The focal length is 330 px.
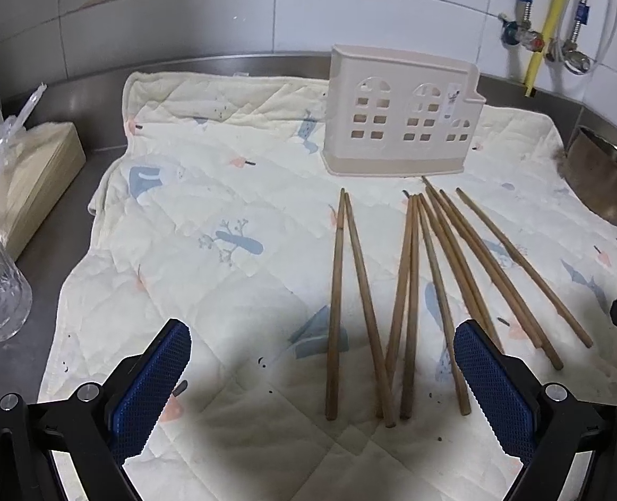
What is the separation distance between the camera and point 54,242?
0.28m

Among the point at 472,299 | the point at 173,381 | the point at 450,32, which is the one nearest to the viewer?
the point at 173,381

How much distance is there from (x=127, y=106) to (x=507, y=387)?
486 mm

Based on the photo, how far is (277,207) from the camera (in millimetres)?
324

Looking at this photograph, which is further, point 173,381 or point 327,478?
point 327,478

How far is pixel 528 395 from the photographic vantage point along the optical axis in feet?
0.20

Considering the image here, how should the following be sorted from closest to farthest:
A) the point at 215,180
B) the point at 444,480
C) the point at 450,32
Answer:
the point at 444,480, the point at 215,180, the point at 450,32

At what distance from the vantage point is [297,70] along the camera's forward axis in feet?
1.29

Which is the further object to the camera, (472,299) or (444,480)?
(472,299)

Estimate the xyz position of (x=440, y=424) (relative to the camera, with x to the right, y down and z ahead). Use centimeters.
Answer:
(8.4, 11.4, 17.7)

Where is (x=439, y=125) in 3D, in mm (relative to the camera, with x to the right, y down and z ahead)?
(153, -145, 340)

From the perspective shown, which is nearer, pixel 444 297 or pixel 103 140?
pixel 444 297

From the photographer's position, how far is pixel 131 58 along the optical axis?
361 millimetres

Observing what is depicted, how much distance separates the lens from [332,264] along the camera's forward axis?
276 millimetres

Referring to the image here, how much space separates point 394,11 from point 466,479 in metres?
0.53

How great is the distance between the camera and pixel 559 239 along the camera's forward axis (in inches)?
12.29

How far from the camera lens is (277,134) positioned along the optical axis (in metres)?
0.42

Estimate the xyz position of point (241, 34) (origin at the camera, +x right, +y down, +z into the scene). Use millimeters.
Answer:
(-95, -293, 371)

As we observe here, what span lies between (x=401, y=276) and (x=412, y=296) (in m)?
0.02

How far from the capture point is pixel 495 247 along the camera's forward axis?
299mm

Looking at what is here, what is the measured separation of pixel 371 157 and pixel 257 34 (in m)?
0.24

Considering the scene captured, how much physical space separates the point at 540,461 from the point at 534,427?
0.047 ft

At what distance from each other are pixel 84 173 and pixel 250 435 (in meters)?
0.41
